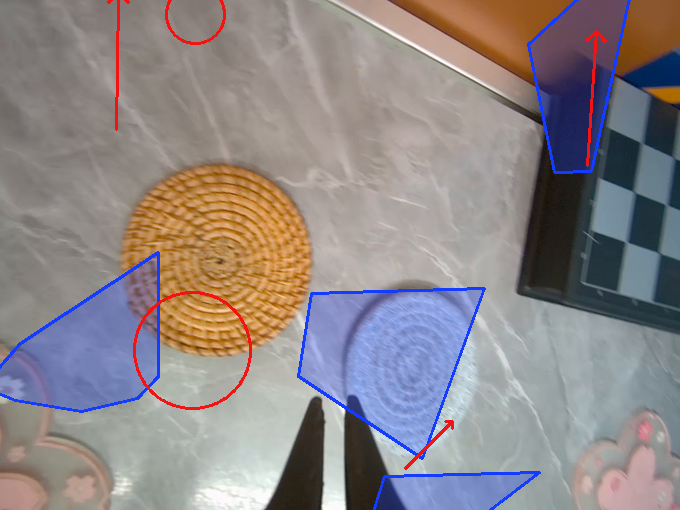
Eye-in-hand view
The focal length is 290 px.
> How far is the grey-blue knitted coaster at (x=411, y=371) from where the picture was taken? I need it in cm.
21.1
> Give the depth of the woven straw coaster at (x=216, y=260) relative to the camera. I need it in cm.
17.2
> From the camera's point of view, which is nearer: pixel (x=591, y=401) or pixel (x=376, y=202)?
pixel (x=376, y=202)
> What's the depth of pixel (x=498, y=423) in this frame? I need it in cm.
23.2
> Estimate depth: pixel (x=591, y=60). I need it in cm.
22.1
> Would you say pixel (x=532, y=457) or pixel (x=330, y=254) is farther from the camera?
pixel (x=532, y=457)
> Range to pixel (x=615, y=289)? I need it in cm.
21.1
